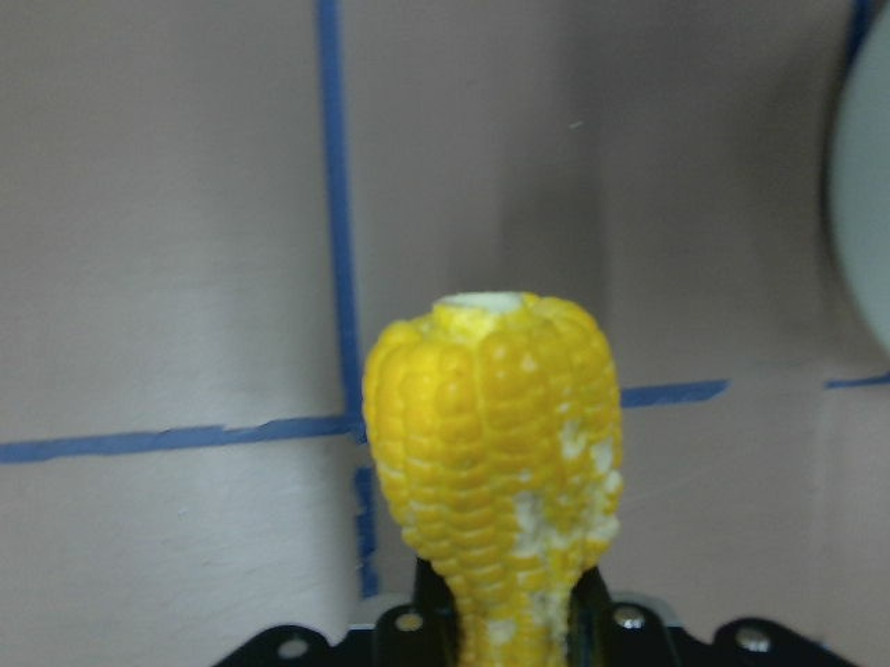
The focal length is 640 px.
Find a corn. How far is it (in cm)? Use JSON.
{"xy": [492, 413], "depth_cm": 10.8}
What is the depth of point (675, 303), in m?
0.316
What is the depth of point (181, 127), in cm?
28.4
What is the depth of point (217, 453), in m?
0.311
